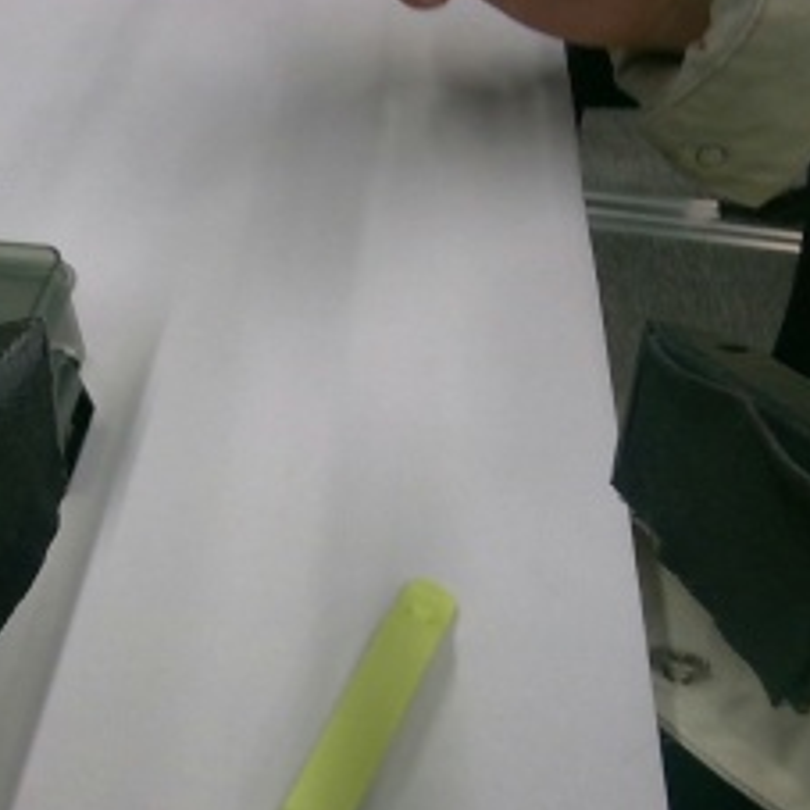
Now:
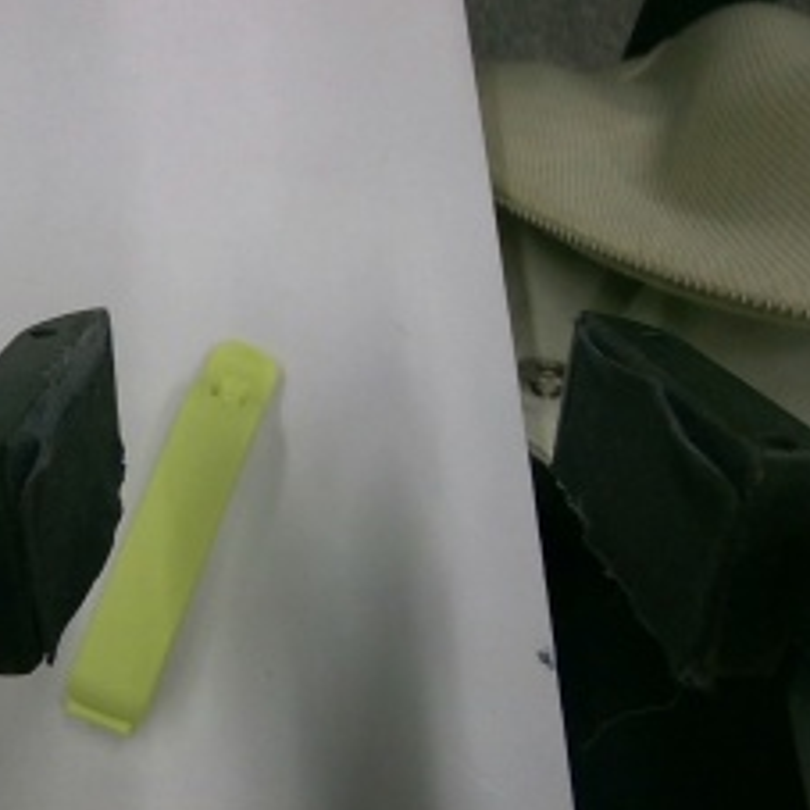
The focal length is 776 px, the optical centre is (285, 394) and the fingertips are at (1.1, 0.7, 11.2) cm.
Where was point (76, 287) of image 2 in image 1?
[312, 526]
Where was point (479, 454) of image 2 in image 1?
[608, 679]
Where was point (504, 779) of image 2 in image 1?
out of view
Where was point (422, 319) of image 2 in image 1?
[567, 576]
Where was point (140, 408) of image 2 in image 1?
[350, 620]
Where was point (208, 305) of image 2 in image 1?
[406, 550]
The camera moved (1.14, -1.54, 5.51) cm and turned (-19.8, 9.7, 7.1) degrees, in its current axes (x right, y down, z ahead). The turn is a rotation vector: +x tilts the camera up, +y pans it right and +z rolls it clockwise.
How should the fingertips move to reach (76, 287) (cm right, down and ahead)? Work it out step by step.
Match in image 1: (312, 526)
Lens distortion: small
Without the rotation = (312, 526) rotated by (19.8, -9.7, -7.1) degrees = (178, 259)
Parallax in x = 178 - 76 = 102 px
Pixels from centre = 178 - 285 = -107 px
Depth = (focal length × move right - pixels from centre × move ahead) / parallax = (776 × 1.14 - (-107) × 5.51) / 102 = (884.64 - (-589.57)) / 102 = 1474.21 / 102 = 14.5 cm
Right of the camera = (x - centre x) × depth / focal length = (76 - 285) × 14.5 / 776 = -3.9 cm
Down from the camera = (y - centre y) × depth / focal length = (287 - 394) × 14.5 / 776 = -2.0 cm
Offset = (right, down, depth) - fingertips = (-3.9, -2.0, 14.5) - (1.1, 0.7, 11.2) = (-5.0, -2.7, 3.3) cm
Between the fingers? no
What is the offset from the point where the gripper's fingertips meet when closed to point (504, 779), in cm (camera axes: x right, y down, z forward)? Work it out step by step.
Match in image 1: out of view, so can't triangulate
Depth by eye ≈ 12.5 cm
Right of the camera = (x - centre x) × depth / focal length = (504 - 285) × 12.5 / 776 = 3.5 cm
Down from the camera = (y - centre y) × depth / focal length = (779 - 394) × 12.5 / 776 = 6.2 cm
Offset = (right, down, depth) - fingertips = (3.5, 6.2, 12.5) - (1.1, 0.7, 11.2) = (2.4, 5.5, 1.3) cm
Between the fingers? no
